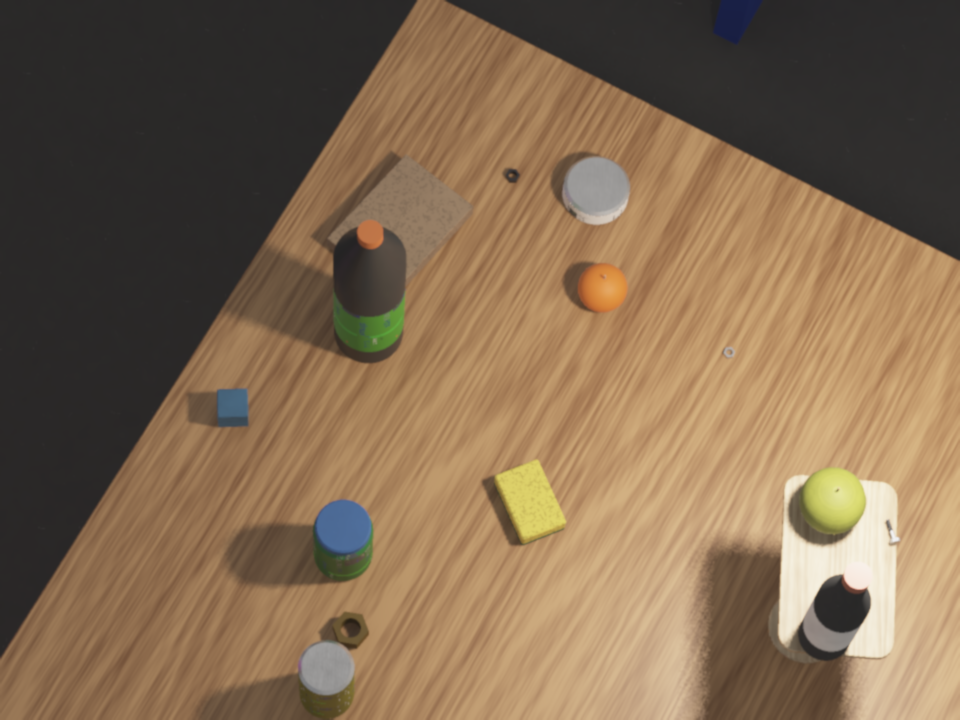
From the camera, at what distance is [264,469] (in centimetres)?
353.3

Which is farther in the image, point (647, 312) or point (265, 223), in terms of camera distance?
point (265, 223)

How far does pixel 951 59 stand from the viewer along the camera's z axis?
4.854 m

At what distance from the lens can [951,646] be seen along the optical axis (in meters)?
3.488

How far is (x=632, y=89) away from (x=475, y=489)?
1.437 m

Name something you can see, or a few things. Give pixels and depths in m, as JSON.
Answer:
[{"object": "can", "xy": [596, 190], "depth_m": 3.653}, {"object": "nut", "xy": [350, 619], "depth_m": 3.453}]

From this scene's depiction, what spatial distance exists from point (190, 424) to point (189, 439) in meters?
0.020

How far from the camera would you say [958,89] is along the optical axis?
483.3 cm

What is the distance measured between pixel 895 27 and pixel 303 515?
181.2 centimetres

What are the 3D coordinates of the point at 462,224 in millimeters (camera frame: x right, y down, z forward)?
(-23, -174, 3662)

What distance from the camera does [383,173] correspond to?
145.17 inches

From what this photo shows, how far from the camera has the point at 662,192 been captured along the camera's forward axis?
3.694m

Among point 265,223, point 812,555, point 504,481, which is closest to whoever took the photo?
point 812,555

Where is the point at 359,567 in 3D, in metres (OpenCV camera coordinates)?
(-0.146, 0.251, 3.448)

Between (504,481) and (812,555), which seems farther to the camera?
(504,481)

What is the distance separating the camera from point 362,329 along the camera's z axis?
11.434 feet

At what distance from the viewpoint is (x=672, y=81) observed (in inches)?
189.59

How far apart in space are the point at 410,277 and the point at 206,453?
345 millimetres
